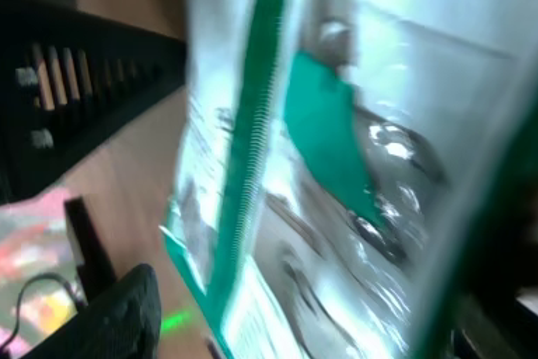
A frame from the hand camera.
Q: fingertip offset to the package at (419, 7) in gripper frame?
(A) left by 0.026 metres / up by 0.056 metres / forward by 0.018 metres
(B) right by 0.026 metres / up by 0.056 metres / forward by 0.018 metres
(C) right by 0.026 metres / down by 0.056 metres / forward by 0.018 metres
(D) left by 0.026 metres / down by 0.056 metres / forward by 0.018 metres
B
